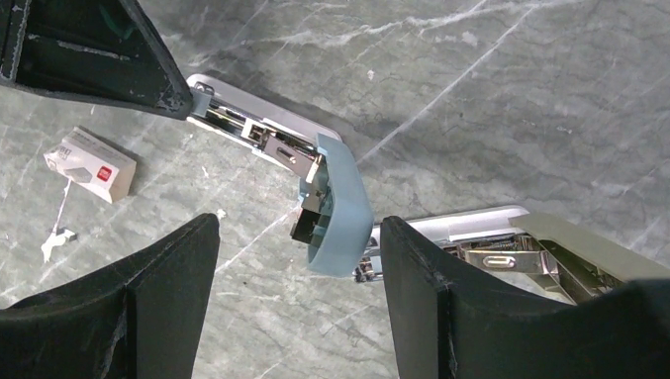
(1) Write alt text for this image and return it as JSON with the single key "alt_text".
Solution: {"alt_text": "Stapler-like devices and a small carton on a grey marbled surface, with black gripper fingers at the bottom edge"}
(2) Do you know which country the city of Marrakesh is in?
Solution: Marrakesh is in Morocco.
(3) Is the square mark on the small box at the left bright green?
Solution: No, the square mark on that small box is red.
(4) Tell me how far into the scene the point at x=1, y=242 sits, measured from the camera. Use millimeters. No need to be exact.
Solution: 338
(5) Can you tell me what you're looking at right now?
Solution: I see what look like staplers with their metal mechanisms exposed, a small carton and a black object at the upper left, all on a grey marbled surface above my dark gripper fingers.
